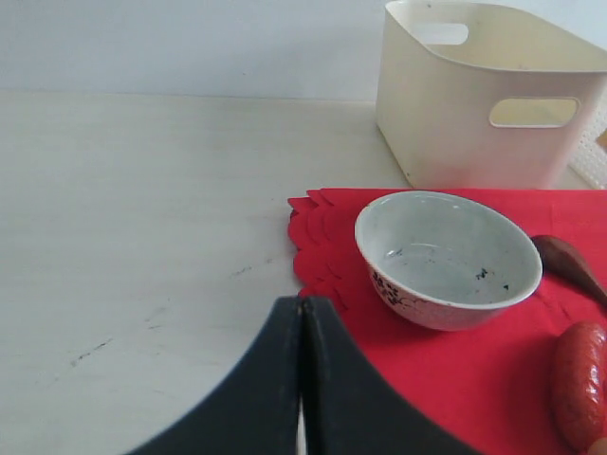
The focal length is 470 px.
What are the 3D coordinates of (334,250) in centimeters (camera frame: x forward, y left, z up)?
(38.7, -2.7, -3.7)

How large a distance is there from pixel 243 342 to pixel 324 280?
0.080 metres

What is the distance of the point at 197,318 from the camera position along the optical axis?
13.26 inches

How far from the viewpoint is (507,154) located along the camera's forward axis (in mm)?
430

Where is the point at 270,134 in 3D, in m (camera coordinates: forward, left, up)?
(0.579, 0.038, 0.090)

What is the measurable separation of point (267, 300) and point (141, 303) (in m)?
0.093

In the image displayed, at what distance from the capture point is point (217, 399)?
0.071 metres

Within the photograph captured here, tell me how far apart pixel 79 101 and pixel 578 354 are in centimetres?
62.5

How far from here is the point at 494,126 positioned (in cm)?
40.5

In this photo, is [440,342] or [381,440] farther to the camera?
[440,342]

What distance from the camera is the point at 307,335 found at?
3.78 inches

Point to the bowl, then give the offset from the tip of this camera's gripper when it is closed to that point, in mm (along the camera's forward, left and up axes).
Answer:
(446, 257), offset (253, -113, -9)

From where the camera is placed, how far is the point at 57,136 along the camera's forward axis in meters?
0.551

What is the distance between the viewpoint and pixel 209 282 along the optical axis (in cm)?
36.6

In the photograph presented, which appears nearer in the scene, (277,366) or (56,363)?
(277,366)

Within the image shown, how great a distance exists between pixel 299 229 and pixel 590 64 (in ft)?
1.038

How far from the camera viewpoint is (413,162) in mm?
472

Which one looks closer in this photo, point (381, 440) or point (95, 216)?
point (381, 440)
